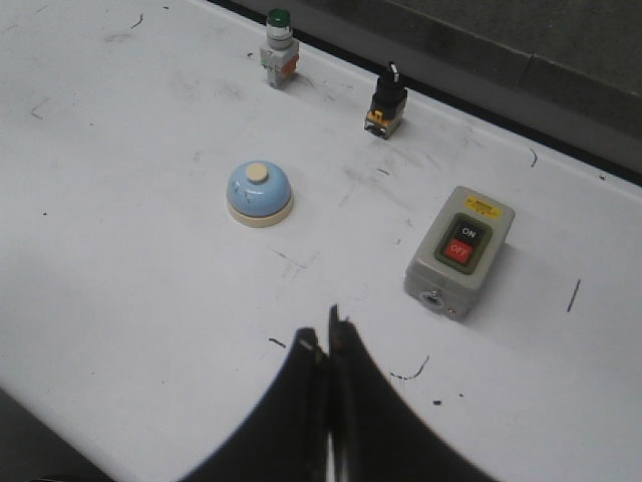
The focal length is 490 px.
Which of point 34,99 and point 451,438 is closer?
point 451,438

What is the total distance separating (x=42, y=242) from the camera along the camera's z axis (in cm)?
43.2

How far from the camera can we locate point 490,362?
0.39 metres

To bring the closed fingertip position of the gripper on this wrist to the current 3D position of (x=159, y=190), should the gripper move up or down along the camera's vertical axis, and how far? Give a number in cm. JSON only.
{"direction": "up", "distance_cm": 6.9}

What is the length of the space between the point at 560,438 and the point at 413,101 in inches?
14.34

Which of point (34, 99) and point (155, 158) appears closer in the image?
point (155, 158)

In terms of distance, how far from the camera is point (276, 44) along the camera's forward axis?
0.52 meters

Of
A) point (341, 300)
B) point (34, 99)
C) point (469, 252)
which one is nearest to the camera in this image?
point (469, 252)

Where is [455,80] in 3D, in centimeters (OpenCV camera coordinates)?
(15.1, -16.3, 54.5)

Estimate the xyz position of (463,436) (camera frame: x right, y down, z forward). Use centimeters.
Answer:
(10.5, 14.9, 35.9)

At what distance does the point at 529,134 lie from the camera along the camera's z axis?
1.803 feet

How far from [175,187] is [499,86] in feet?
1.14

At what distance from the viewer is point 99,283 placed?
1.352 ft

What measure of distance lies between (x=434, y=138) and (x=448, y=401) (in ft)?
0.91

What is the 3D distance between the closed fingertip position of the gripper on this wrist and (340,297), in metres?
0.30

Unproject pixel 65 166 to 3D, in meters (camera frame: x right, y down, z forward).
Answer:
(-0.245, -0.061, 0.483)

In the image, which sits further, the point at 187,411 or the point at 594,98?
the point at 594,98

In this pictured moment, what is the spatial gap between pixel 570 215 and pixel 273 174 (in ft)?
0.95

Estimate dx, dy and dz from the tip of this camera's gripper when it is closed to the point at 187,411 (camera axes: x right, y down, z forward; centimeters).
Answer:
(-9.7, 9.9, 24.1)

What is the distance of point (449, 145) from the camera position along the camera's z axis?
20.76 inches

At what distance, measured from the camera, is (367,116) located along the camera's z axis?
51.9cm

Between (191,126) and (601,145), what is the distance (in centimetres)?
42.4

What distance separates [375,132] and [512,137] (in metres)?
0.15

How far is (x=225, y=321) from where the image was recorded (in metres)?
0.40

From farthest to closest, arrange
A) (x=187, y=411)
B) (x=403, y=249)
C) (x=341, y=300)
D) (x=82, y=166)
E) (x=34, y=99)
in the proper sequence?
(x=34, y=99) > (x=82, y=166) > (x=403, y=249) > (x=341, y=300) > (x=187, y=411)

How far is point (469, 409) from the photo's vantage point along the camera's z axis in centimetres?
37.0

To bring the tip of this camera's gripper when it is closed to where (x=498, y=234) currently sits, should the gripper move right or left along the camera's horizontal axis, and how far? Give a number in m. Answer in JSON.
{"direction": "right", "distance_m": 0.142}
